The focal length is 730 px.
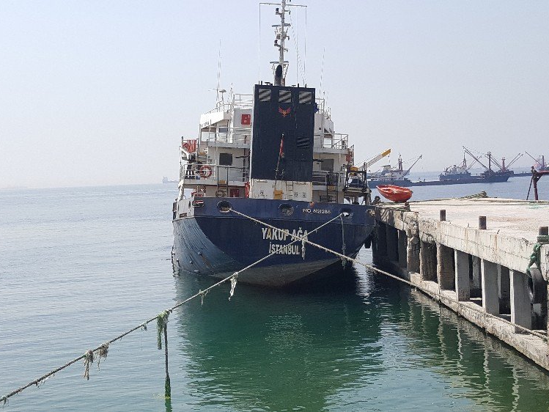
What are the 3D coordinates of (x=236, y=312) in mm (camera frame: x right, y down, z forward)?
(-1292, 3629, 24986)

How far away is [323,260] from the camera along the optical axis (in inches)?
1004

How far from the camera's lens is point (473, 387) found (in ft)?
52.5

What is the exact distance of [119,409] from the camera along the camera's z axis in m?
15.6

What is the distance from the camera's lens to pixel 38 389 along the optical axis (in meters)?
17.3

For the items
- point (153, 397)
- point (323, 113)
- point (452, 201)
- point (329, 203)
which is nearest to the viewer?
point (153, 397)

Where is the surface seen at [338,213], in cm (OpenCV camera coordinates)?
(221, 27, 2522)

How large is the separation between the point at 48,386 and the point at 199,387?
360cm

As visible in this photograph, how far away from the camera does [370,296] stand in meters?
27.8

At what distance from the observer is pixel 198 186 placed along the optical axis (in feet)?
98.5

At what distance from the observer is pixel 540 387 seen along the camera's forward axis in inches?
596

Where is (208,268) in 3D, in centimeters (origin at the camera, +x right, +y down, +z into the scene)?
(-250, 238, 2791)

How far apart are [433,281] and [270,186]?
6.81 meters

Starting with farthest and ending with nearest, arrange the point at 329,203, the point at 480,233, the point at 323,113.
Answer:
the point at 323,113, the point at 329,203, the point at 480,233

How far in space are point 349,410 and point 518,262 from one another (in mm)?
5329

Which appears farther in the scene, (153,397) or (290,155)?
(290,155)

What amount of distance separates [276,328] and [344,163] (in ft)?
33.5

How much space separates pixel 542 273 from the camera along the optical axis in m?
15.4

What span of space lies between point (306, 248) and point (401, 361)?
23.8 feet

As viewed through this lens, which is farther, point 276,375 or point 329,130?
point 329,130

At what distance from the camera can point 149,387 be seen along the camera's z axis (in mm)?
17102

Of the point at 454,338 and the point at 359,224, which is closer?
the point at 454,338

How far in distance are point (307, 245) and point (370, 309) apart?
315cm
